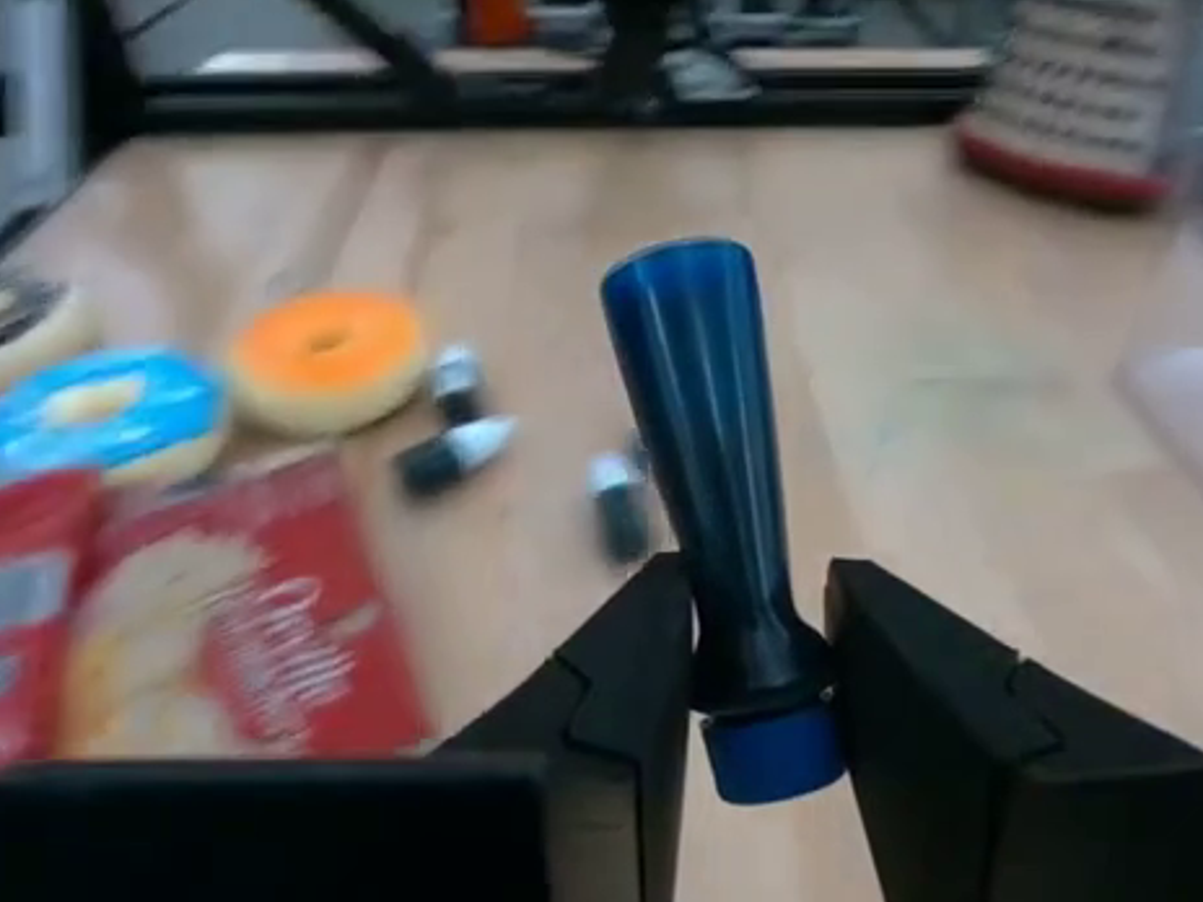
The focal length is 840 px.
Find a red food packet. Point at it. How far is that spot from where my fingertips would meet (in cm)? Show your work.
Where the fingertips would meet: at (754, 586), depth ≈ 10.9 cm
Red food packet: at (239, 659), depth ≈ 23.4 cm
Ahead = object depth - fingertip depth = 23.4 - 10.9 = 12.5 cm
Right of the fingertips ≈ -13.3 cm
Down from the fingertips ≈ 4.2 cm
Total distance = sqrt(ahead^2 + right^2 + down^2) = sqrt(12.5^2 + (-13.3)^2 + 4.2^2) = 18.7 cm
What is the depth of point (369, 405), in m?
0.339
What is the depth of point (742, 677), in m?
0.092
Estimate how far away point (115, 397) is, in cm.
31.5
